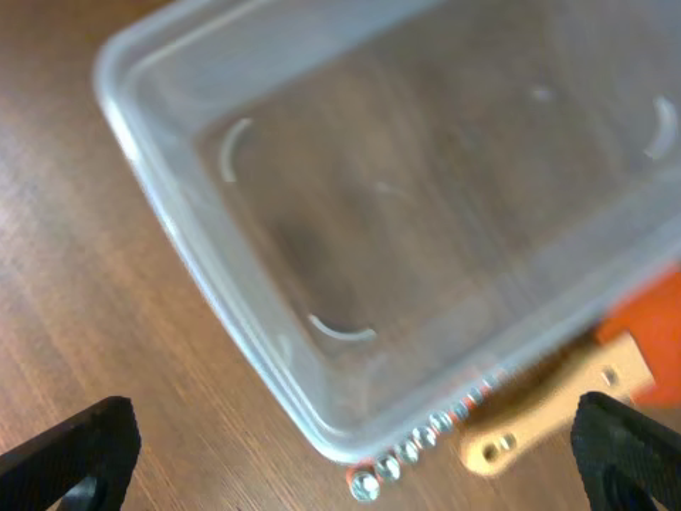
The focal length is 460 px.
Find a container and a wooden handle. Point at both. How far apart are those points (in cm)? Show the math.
Container: pixel (432, 168), depth ≈ 28.5 cm
Wooden handle: pixel (607, 369), depth ≈ 28.3 cm
Offset across the image ≈ 16.6 cm
Depth offset = 28.5 - 28.3 = 0.2 cm
Total distance = √(offset across the image² + depth offset²) = √(16.6² + 0.2²) = 16.6 cm
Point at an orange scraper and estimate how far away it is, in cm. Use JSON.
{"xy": [656, 364], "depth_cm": 29.0}
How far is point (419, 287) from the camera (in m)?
0.283
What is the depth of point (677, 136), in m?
0.310
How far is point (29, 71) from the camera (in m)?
0.255
